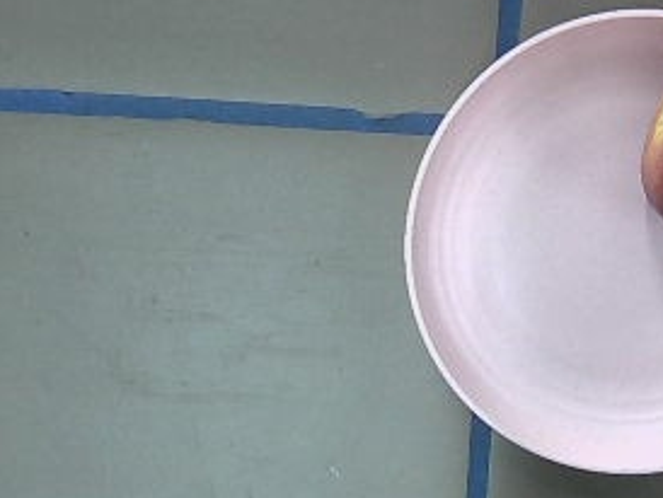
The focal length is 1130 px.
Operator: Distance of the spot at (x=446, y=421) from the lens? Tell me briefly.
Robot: Close to 51.3 cm.
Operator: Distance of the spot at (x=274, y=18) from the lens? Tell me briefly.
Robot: Close to 50.1 cm.
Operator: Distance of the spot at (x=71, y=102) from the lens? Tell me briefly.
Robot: Close to 51.5 cm.
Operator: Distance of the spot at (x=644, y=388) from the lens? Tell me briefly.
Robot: Close to 49.5 cm.
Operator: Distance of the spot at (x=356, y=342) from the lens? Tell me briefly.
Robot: Close to 51.3 cm.
